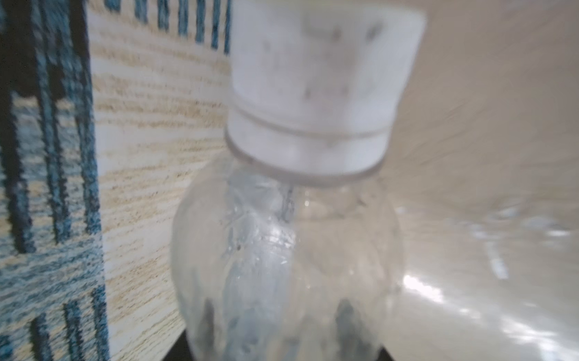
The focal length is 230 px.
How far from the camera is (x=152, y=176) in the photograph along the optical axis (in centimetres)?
14.7

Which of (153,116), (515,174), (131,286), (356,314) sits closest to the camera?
(356,314)

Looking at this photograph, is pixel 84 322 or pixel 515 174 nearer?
pixel 515 174

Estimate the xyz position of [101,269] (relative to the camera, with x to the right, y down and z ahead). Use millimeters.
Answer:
(-118, 52, 139)

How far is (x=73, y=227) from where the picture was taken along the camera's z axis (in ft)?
0.395

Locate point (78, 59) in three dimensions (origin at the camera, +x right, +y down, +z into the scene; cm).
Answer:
(-9.6, -5.2, 10.0)

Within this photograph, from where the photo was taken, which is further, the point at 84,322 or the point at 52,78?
the point at 84,322

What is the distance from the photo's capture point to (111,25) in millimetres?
105

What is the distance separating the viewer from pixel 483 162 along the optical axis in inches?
4.50

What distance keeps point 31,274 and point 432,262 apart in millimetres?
211

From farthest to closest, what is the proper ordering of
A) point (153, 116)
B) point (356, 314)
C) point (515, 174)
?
point (153, 116)
point (515, 174)
point (356, 314)

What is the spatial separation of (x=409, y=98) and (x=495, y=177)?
53mm

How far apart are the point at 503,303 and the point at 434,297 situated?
1.14 inches

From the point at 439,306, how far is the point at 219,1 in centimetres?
21.9

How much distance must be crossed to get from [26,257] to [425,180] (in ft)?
0.676

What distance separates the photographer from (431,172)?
0.412ft

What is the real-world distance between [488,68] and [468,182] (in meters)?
0.049

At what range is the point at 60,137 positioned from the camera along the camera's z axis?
103mm

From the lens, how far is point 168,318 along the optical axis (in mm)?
190

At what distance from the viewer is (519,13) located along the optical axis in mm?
100

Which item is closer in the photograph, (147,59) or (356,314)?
(356,314)

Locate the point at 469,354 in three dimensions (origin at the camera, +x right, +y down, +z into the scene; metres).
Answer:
(0.098, 0.089, 0.132)

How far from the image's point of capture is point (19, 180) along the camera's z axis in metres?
0.097
